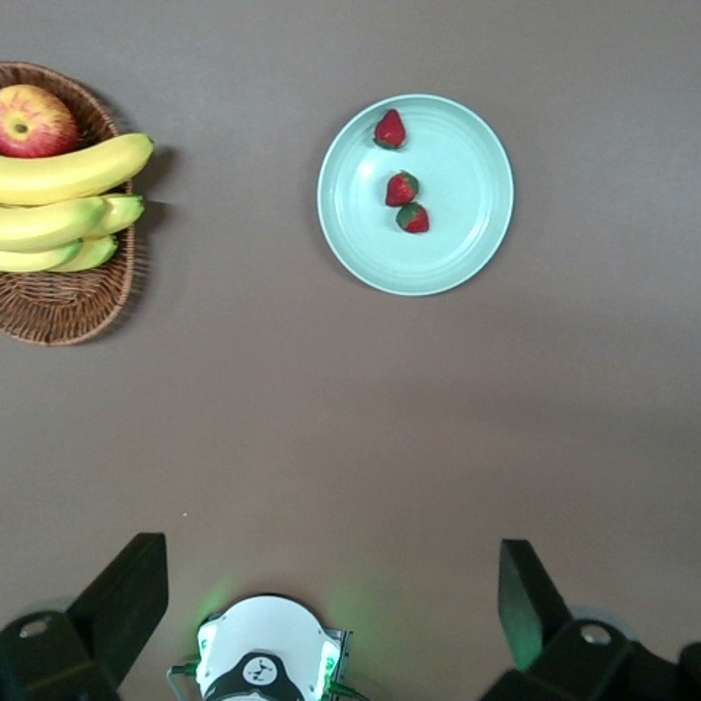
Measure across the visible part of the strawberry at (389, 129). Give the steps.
True size ≈ 3.8 cm
Edges: (389, 110), (389, 148)
Size in the image = 148 - 110 = 38 px
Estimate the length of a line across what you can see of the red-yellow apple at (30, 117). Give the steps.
True size ≈ 6.4 cm
Edges: (30, 85), (30, 156)
Size in the image = 156 - 85 = 71 px
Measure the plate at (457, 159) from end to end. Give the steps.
True size ≈ 19.9 cm
Edges: (344, 265), (486, 124)
Size in the image = √((486 - 344)² + (265 - 124)²) = 200 px
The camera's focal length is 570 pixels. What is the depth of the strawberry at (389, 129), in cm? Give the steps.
Depth = focal length × true size / size in the image = 570 × 3.8 / 38 = 57.0 cm
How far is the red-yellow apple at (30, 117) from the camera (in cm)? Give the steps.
Depth = focal length × true size / size in the image = 570 × 6.4 / 71 = 51.4 cm
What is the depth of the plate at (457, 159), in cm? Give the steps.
Depth = focal length × true size / size in the image = 570 × 19.9 / 200 = 56.7 cm
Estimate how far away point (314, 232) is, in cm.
61.1
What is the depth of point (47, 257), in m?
0.54
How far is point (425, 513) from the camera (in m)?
0.70
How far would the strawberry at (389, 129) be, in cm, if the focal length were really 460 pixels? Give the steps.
Depth = focal length × true size / size in the image = 460 × 3.8 / 38 = 46.0 cm
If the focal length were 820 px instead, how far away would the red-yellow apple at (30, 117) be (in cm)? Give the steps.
Depth = focal length × true size / size in the image = 820 × 6.4 / 71 = 73.9 cm
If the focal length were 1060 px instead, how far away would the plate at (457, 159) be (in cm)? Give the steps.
Depth = focal length × true size / size in the image = 1060 × 19.9 / 200 = 105.5 cm
